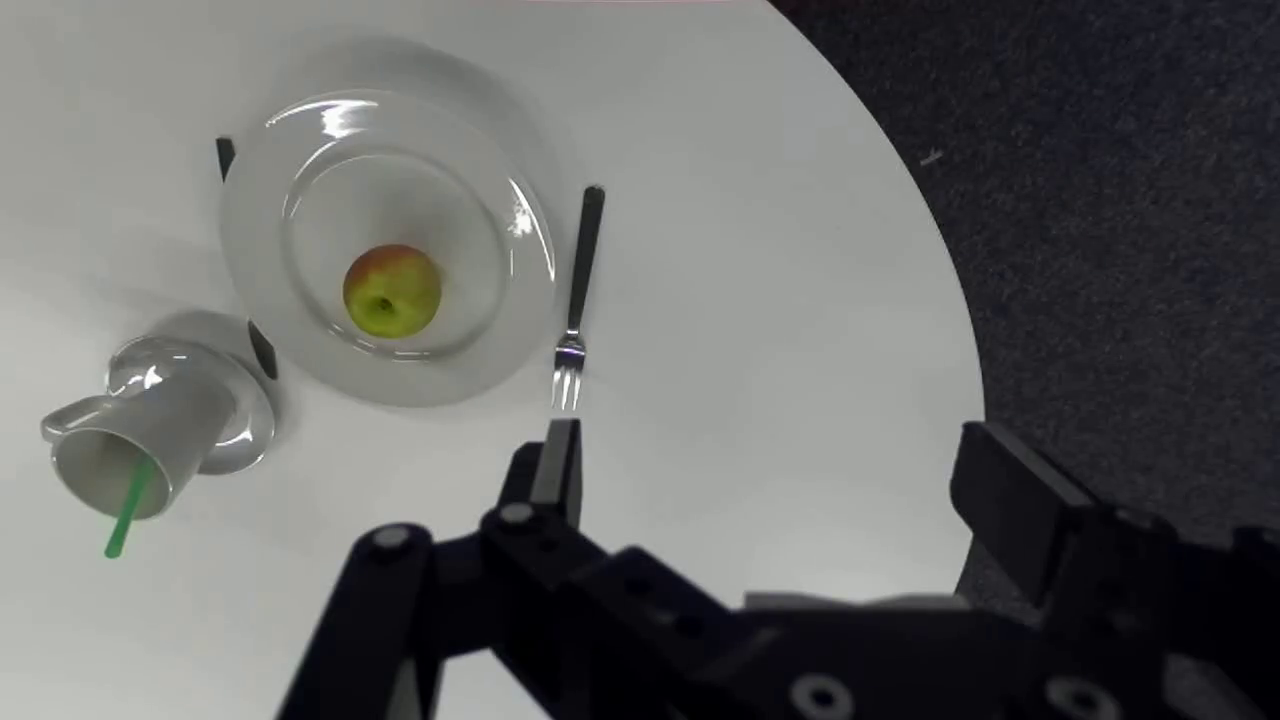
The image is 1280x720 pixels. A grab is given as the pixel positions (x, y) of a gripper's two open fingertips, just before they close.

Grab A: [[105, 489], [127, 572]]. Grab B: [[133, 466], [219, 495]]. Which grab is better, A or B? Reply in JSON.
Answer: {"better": "B", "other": "slips"}

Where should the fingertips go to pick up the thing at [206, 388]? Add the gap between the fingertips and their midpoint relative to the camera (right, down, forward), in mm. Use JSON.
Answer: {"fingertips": [[65, 534], [168, 530]], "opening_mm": 67, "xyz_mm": [-319, 108, 426]}

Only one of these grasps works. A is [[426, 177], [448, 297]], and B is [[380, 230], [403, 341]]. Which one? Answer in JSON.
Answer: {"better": "B", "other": "slips"}

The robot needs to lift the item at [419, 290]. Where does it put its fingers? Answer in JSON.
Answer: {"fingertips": [[349, 246], [441, 327]]}

